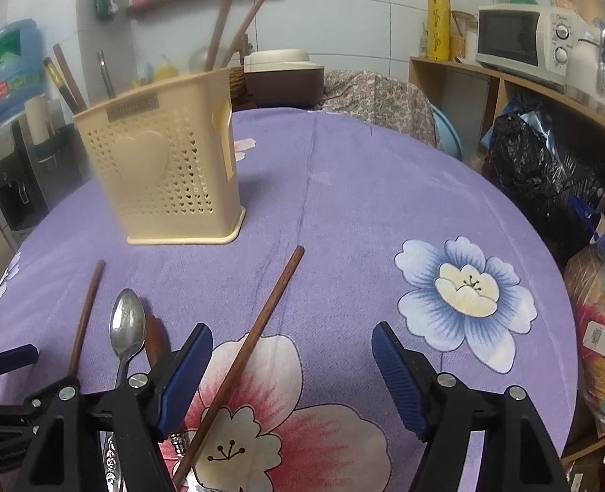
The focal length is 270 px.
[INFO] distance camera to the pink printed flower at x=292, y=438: 12.1 centimeters
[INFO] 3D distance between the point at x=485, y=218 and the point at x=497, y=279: 10.1 centimeters
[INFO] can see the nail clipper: no
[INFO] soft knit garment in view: no
